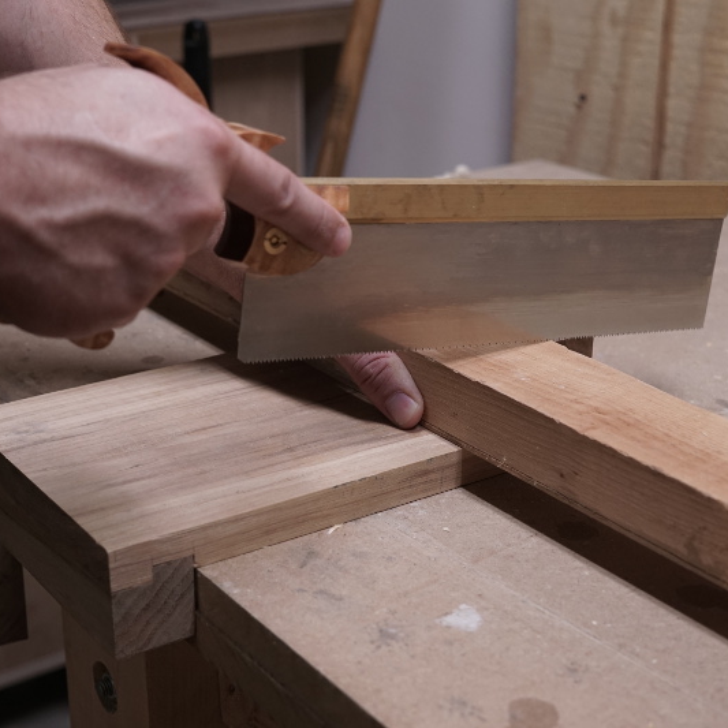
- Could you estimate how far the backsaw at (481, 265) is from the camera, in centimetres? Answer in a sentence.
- Looking through the camera, the backsaw at (481, 265) is about 88.4 cm away.
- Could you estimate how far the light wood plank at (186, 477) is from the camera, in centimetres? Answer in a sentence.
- Looking through the camera, the light wood plank at (186, 477) is about 82.4 cm away.
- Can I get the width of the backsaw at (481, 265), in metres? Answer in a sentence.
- The true width of the backsaw at (481, 265) is 0.083 m.
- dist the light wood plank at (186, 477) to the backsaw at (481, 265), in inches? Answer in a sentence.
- The vector from the light wood plank at (186, 477) to the backsaw at (481, 265) has a length of 7.6 in.
